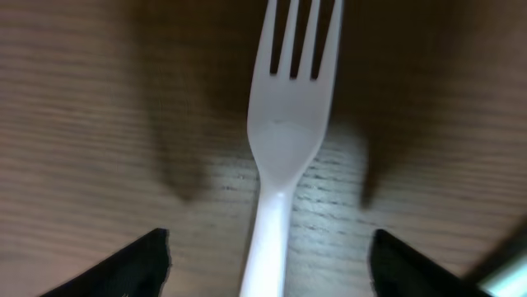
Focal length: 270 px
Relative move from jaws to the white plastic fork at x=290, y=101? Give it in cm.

right: 0.9 cm, then up: 4.8 cm, then forward: 1.2 cm

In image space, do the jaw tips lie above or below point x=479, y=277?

above

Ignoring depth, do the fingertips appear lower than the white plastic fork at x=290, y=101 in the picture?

yes

